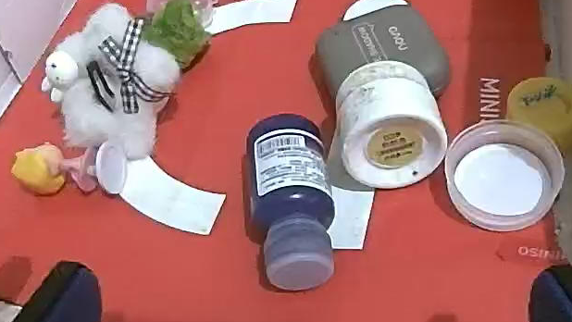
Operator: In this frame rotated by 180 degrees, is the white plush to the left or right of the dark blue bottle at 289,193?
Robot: right
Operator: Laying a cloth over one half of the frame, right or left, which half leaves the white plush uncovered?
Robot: right
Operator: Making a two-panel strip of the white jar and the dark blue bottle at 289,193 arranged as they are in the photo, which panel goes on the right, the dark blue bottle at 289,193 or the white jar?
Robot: the white jar
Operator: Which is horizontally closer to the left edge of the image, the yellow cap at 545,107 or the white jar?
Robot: the white jar
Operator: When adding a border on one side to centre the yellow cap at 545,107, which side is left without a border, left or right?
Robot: left
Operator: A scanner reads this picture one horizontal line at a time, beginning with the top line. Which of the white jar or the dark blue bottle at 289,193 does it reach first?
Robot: the white jar
